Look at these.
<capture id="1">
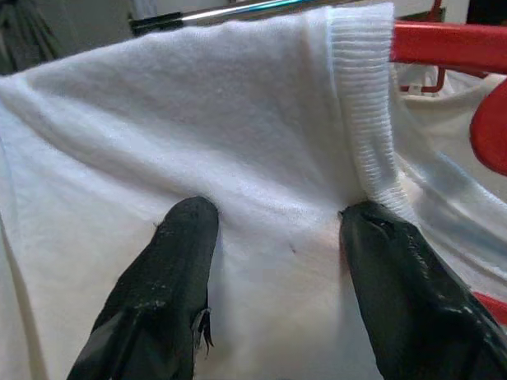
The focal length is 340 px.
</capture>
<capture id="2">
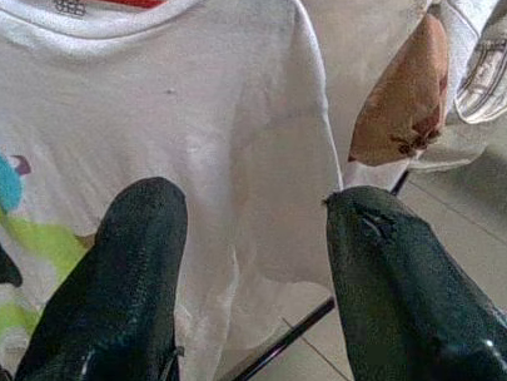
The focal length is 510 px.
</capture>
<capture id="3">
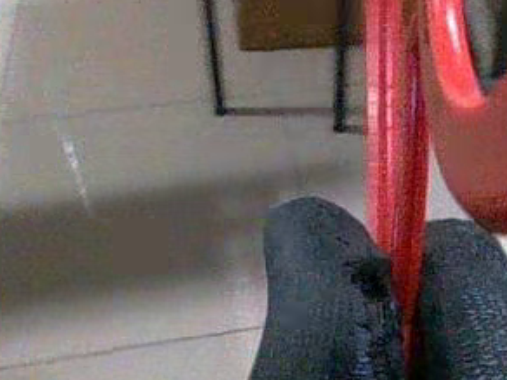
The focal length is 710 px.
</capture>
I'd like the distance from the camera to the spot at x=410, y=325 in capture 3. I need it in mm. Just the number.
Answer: 74
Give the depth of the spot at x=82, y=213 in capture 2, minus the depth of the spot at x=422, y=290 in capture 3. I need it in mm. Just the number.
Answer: 341
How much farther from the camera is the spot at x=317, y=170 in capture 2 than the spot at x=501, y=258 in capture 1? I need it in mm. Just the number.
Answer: 225
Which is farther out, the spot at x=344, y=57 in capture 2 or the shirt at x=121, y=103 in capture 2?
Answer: spot at x=344, y=57 in capture 2
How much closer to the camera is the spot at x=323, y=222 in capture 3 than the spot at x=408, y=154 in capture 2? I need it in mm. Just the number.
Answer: 331
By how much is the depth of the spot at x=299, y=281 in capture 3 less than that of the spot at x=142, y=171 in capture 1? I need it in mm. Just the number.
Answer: 32
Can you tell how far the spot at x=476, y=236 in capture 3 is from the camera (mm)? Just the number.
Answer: 81
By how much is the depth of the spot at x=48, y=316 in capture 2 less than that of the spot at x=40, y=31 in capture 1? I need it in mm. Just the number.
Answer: 807
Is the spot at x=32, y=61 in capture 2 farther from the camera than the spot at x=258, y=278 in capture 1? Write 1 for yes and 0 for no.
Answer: 1
